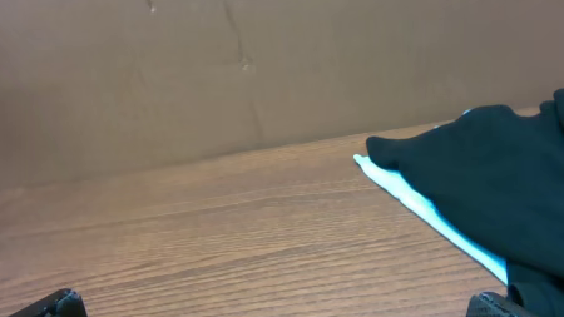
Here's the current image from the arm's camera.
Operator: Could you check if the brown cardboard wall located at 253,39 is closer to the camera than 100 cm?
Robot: Yes
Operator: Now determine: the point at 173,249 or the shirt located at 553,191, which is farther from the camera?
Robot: The point at 173,249
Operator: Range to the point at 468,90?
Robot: 59.9 cm
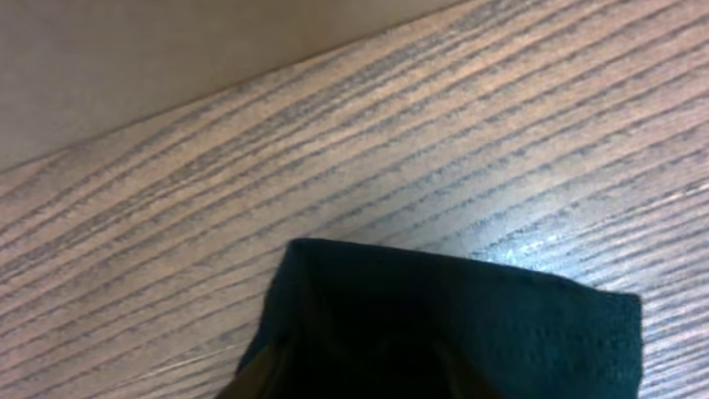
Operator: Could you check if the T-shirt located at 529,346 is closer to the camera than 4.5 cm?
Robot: No
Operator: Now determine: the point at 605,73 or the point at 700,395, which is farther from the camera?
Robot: The point at 605,73
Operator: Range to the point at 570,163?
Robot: 11.4 cm
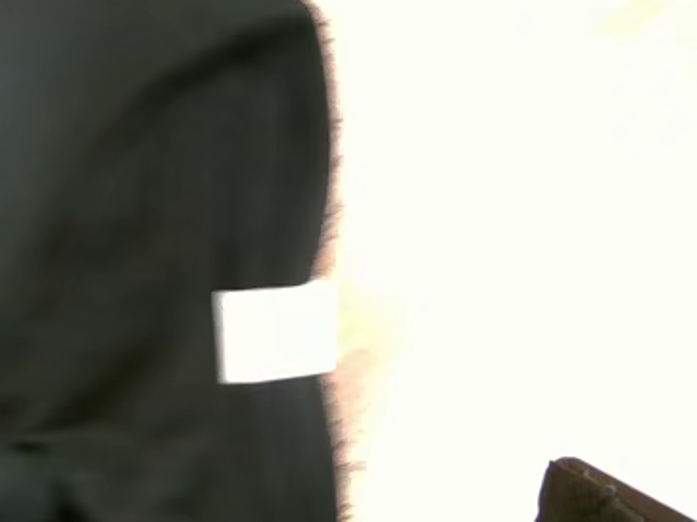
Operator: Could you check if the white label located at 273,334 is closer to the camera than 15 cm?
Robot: No
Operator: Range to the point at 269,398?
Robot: 21.2 cm
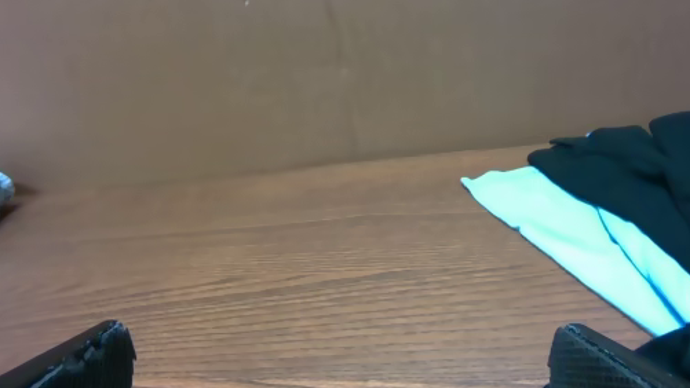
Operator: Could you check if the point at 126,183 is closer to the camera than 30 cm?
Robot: No
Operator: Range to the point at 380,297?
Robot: 38.1 cm
